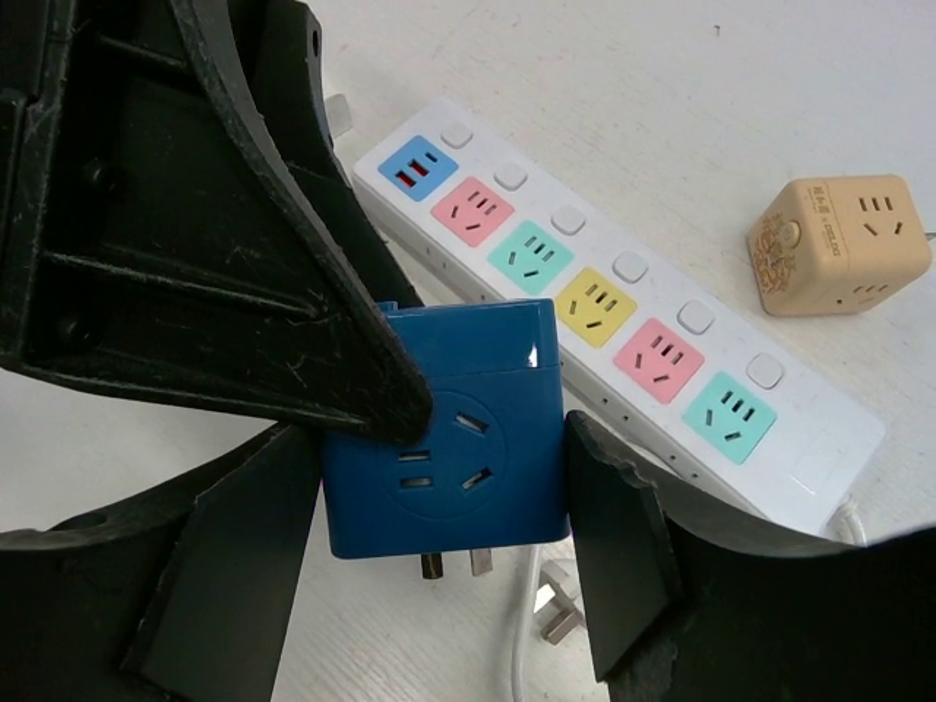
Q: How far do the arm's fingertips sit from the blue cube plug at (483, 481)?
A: 2.2 cm
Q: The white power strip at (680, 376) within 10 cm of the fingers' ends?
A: no
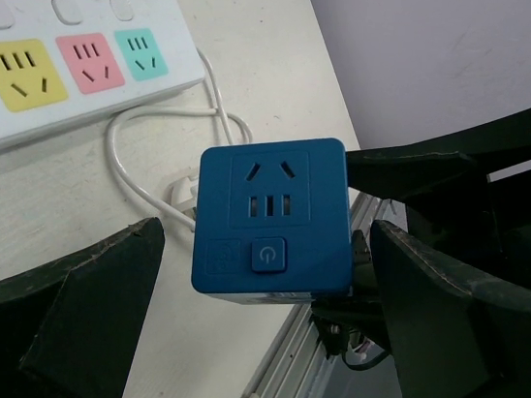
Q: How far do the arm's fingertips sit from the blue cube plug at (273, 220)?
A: 1.1 cm
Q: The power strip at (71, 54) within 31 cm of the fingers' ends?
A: yes
